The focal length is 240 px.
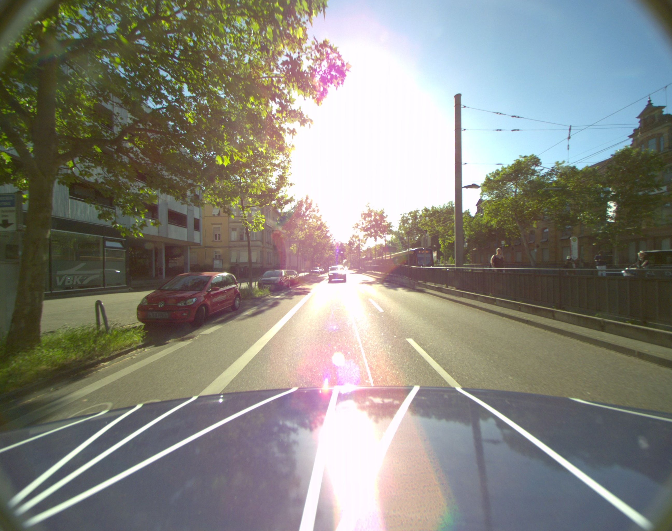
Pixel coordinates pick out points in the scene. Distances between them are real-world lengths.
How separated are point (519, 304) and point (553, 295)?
1080mm

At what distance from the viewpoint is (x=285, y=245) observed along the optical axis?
59925 mm

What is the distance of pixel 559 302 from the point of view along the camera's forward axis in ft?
17.7

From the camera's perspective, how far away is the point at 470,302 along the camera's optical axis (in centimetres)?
870

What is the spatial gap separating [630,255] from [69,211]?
5772cm

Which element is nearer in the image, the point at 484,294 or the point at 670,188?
the point at 484,294

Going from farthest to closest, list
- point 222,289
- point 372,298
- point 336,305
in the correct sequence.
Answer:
1. point 372,298
2. point 336,305
3. point 222,289

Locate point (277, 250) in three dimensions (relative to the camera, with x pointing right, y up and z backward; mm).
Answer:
(-12583, 3821, -49801)

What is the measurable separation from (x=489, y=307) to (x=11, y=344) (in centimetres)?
1073

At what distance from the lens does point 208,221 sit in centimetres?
3976

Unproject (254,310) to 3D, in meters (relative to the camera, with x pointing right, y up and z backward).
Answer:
(-3.38, -1.75, -9.69)

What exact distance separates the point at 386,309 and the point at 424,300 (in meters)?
2.82

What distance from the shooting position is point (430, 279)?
43.0 feet

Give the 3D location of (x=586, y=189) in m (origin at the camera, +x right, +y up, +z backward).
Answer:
(30.51, 9.62, -28.89)

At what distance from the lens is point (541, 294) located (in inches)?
231

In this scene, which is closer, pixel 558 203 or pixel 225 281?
pixel 225 281

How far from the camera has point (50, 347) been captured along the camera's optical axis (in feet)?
13.9

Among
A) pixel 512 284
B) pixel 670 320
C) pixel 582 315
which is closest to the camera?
pixel 670 320

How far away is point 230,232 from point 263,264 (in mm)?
7606

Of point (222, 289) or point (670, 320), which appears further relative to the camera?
point (222, 289)

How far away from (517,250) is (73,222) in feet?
226

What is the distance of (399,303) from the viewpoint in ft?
32.9

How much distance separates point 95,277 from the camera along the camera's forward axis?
13.4m
